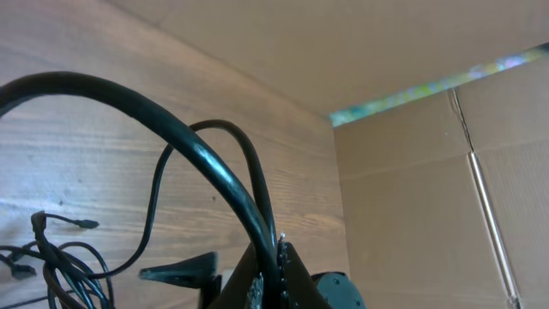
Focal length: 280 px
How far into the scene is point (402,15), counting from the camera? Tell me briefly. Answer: From the lens, point (402,15) is about 615 millimetres away.
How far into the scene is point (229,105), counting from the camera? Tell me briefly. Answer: From the lens, point (229,105) is about 702 millimetres away.
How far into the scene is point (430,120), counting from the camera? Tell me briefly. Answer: From the lens, point (430,120) is about 913 millimetres away.
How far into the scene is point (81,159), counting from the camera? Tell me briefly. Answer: From the lens, point (81,159) is about 425 millimetres away.
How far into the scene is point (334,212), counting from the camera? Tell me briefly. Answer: From the lens, point (334,212) is about 976 millimetres away.
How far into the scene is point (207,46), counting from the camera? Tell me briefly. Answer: From the lens, point (207,46) is about 659 millimetres away.
